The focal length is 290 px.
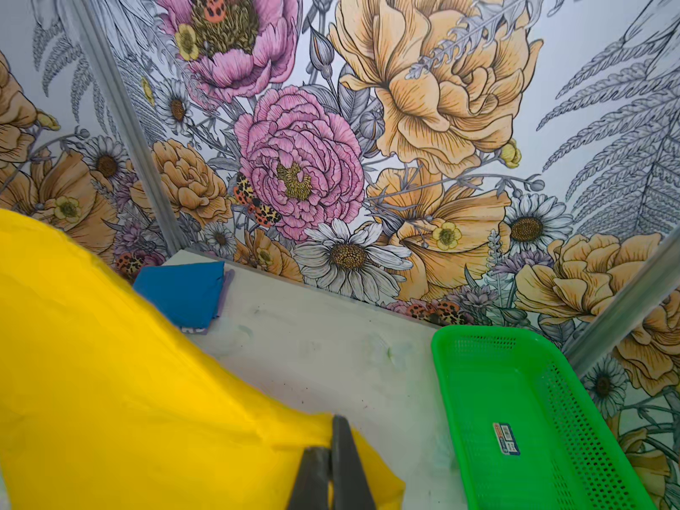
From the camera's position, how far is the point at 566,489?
49.4 centimetres

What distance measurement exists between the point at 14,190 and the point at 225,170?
0.43 meters

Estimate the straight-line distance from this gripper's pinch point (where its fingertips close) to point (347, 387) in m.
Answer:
0.58

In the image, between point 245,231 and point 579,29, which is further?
point 245,231

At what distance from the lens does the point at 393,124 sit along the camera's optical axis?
558 mm

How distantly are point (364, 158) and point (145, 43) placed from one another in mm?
552

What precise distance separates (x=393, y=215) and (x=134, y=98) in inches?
28.46

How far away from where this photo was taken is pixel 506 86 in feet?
1.53

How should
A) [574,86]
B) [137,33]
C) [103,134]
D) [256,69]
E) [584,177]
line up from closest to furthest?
[574,86] < [584,177] < [256,69] < [137,33] < [103,134]

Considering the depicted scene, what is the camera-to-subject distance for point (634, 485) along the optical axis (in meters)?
0.43

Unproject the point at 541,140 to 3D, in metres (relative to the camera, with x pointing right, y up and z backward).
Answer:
(0.327, 0.174, -0.487)

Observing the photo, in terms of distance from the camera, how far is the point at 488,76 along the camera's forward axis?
469 mm

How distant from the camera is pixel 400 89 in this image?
0.52 m

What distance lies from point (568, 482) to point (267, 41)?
935 mm

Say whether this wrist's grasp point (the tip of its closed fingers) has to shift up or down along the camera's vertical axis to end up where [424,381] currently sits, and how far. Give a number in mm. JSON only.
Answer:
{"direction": "down", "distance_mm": 215}

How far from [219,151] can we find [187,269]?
1.093ft

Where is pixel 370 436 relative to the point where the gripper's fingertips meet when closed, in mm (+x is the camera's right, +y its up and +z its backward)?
(64, -281, -459)

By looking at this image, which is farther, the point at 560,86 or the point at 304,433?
the point at 560,86

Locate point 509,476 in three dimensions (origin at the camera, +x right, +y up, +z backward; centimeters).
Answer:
(30.3, -37.2, -50.5)

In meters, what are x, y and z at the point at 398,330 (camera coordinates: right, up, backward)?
(0.152, -0.188, -0.745)

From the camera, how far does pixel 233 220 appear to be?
862mm

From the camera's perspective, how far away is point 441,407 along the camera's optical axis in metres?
0.60

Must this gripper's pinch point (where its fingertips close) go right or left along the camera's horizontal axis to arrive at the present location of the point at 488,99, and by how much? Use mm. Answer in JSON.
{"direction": "right", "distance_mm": 244}

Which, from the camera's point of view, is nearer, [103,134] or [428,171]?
[428,171]

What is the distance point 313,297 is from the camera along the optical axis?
822mm

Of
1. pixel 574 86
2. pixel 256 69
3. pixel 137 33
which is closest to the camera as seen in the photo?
pixel 574 86

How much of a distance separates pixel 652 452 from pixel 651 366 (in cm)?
12.6
